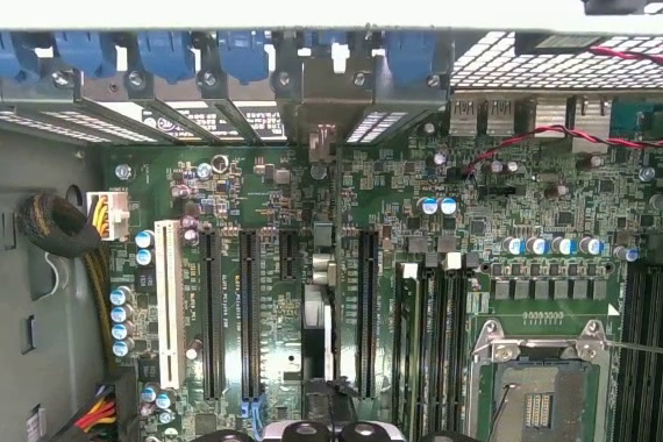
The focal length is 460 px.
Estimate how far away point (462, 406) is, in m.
0.25
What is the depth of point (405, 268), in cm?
22.0
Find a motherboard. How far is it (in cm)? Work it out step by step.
Position in the image: (444, 286)
Edge pixels: (110, 269), (624, 312)
Span in pixels = sqrt((624 - 110)^2 + (312 - 269)^2) = 516 px
True span ≈ 27.4 cm
Distance from the camera = focal length * true span / span in pixels = 460 * 27.4 / 516 = 24.4 cm
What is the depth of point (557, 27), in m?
0.08
